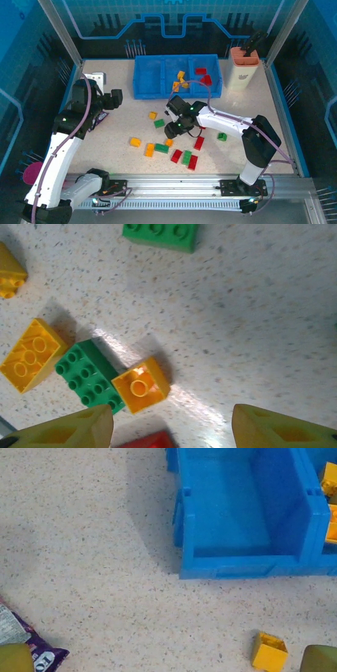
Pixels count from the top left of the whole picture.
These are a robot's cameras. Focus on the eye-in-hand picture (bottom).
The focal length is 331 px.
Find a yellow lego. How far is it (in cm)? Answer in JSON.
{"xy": [269, 652], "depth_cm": 36.5}
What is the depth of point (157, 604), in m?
0.413
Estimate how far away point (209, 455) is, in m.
0.533
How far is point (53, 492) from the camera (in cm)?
48.9
